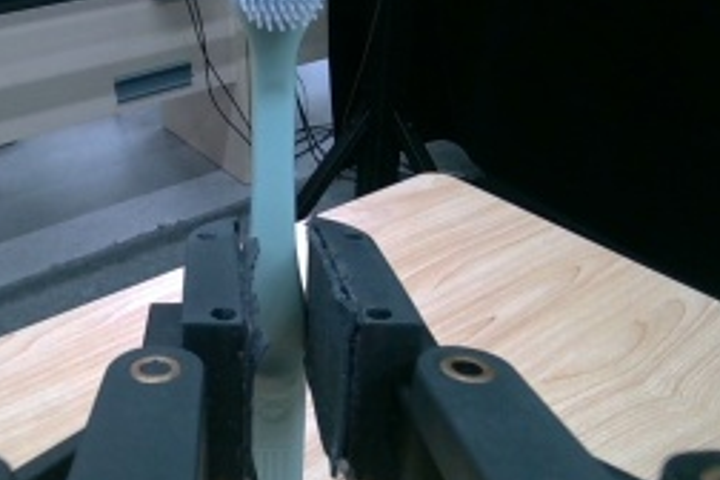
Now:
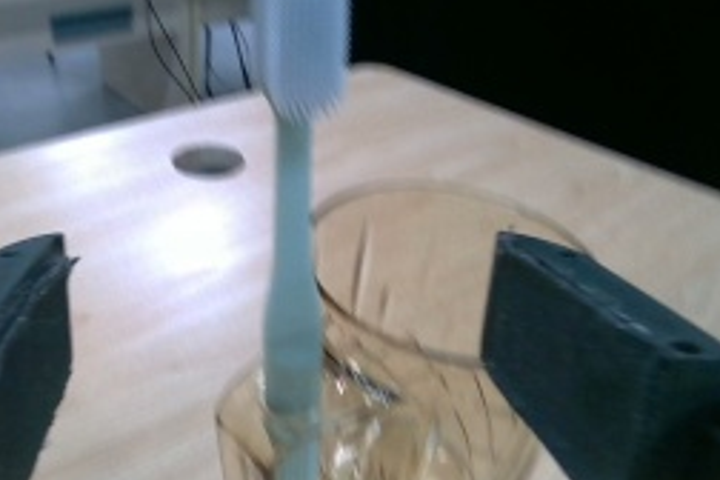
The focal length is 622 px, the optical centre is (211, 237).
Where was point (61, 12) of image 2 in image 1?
[124, 75]
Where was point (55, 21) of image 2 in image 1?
[118, 83]
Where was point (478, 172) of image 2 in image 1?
[539, 309]
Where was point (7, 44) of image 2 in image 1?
[75, 109]
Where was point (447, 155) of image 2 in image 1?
[507, 288]
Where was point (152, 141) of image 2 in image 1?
hidden
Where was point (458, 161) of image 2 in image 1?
[519, 294]
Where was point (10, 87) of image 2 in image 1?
[76, 135]
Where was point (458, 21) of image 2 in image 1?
[519, 60]
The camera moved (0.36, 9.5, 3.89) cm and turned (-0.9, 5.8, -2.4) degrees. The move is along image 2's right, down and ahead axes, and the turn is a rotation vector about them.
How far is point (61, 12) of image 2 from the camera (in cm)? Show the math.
In image 1: (124, 75)
Lens distortion: small
With the camera's turn undone = (124, 75) rotated by (0.9, -5.8, 2.4) degrees = (65, 56)
Disparity in y = 56 - 12 = 44 px
Pixels from centre = 56 - 237 = -181 px
Depth = (focal length × move down - pixels from centre × move ahead) / disparity = (622 × 9.5 - (-181) × 3.89) / 44 = (5909 - (-704.09)) / 44 = 6613.09 / 44 = 150.3 cm
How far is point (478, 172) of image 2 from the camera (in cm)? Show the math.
In image 1: (539, 309)
Lens distortion: small
With the camera's turn undone = (539, 309) rotated by (0.9, -5.8, 2.4) degrees = (459, 308)
Disparity in y = 308 - 172 = 136 px
Pixels from centre = 308 - 237 = 71 px
Depth = (focal length × move down - pixels from centre × move ahead) / disparity = (622 × 9.5 - 71 × 3.89) / 136 = (5909 - 276.19) / 136 = 5632.81 / 136 = 41.4 cm
